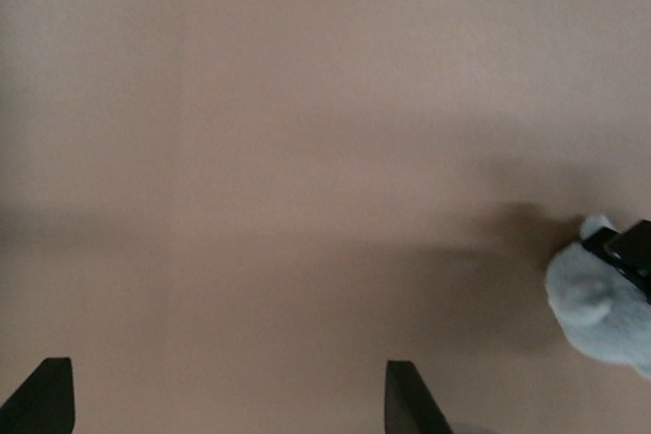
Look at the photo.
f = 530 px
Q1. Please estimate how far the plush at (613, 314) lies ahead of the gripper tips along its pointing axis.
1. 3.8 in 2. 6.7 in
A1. 2

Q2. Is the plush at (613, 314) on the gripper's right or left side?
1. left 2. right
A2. 2

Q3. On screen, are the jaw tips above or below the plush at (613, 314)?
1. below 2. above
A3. 1

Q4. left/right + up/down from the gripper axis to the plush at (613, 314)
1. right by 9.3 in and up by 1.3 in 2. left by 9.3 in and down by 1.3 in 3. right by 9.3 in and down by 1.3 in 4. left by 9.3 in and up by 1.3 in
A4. 3

